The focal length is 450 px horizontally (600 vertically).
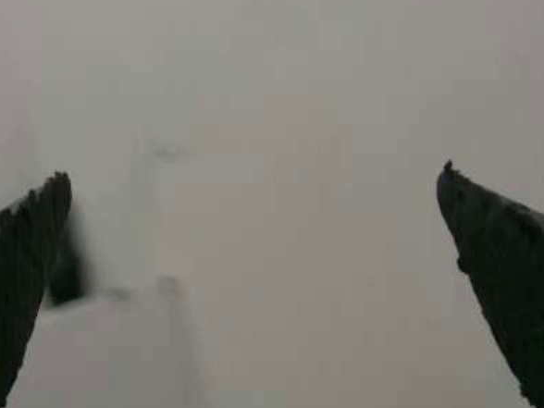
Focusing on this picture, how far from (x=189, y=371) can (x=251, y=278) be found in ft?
1.006

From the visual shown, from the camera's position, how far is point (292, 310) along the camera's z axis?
1.018 meters

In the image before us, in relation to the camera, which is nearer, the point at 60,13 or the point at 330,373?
the point at 330,373

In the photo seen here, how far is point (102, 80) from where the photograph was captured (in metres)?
1.319

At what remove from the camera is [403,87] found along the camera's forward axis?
2.724 ft

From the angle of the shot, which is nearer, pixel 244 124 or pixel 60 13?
pixel 244 124

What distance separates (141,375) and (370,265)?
0.595m

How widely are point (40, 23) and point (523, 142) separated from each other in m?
1.471

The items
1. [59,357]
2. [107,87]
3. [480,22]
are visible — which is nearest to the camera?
[480,22]

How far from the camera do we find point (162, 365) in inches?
45.21

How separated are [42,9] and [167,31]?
0.647 meters

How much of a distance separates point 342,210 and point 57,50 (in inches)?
42.76

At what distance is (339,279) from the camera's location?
0.946 m

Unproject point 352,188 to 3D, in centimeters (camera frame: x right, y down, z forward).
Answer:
(15.5, -2.3, 90.5)

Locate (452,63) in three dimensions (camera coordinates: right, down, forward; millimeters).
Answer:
(297, -176, 783)

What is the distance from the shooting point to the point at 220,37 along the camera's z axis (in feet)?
3.444

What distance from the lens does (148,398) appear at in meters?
1.107

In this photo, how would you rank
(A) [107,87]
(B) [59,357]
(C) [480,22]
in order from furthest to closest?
(A) [107,87] > (B) [59,357] > (C) [480,22]

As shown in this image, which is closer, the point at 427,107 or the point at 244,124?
the point at 427,107

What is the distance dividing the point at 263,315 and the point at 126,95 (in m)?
0.622

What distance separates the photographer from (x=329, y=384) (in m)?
0.987

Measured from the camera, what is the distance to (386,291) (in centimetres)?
89.2

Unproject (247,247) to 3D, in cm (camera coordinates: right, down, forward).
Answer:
(-6.1, 7.8, 107.2)
